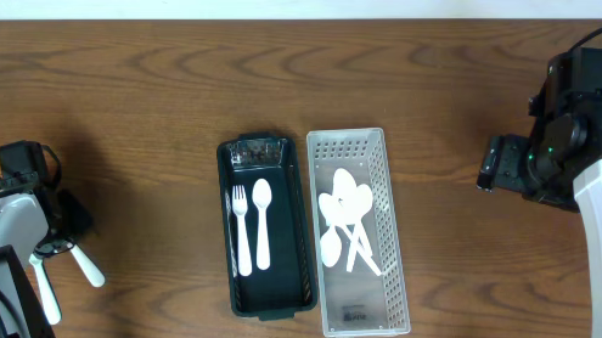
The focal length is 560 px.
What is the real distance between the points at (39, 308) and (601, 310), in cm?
48.0
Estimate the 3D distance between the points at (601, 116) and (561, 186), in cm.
14.2
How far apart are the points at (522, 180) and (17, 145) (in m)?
0.631
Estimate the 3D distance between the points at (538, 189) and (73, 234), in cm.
63.9
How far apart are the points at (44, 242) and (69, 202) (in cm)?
7.1
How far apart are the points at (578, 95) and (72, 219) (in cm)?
66.7
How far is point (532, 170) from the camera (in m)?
0.605
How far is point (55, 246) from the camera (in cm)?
84.3
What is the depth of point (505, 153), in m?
0.651
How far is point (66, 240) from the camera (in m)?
0.845
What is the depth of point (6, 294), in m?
0.466
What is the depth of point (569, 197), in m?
0.636
